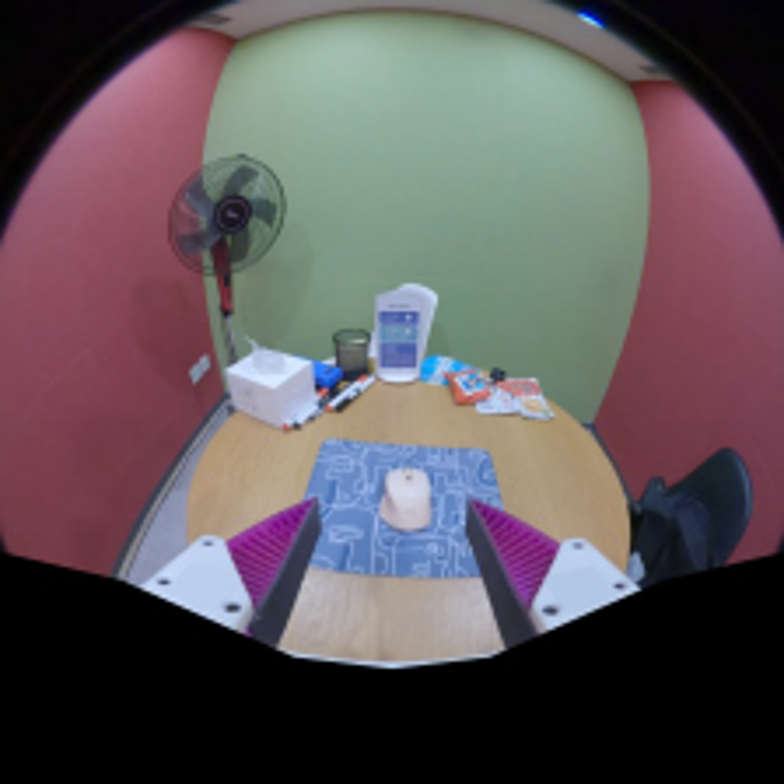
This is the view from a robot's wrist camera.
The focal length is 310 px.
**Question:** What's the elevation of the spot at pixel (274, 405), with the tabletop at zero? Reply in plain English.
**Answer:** It's 5.3 centimetres up.

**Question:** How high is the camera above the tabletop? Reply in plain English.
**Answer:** It's 37.3 centimetres up.

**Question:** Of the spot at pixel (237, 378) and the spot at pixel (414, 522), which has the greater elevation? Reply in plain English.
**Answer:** It's the spot at pixel (237, 378).

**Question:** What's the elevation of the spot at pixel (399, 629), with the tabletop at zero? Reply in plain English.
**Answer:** Its height is 0.0 centimetres.

